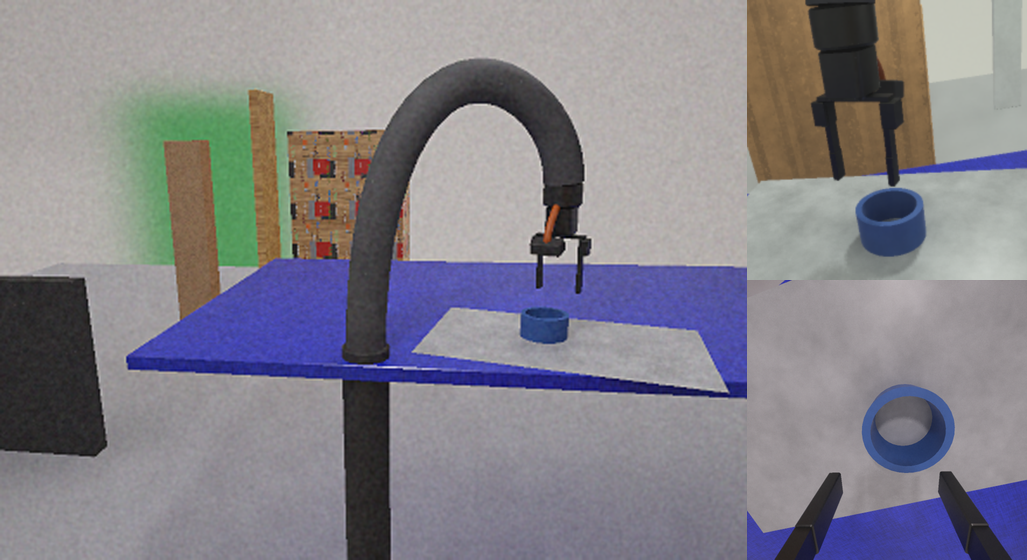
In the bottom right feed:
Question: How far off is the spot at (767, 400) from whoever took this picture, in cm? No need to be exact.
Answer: 19cm.

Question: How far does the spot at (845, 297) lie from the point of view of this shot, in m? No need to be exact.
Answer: 0.15m.

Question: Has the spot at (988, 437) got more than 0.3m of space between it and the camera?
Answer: No.

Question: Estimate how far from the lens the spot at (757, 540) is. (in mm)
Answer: 263mm.

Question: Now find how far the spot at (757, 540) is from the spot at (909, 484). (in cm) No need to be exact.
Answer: 31cm.

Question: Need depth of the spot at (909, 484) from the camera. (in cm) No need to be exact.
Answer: 22cm.

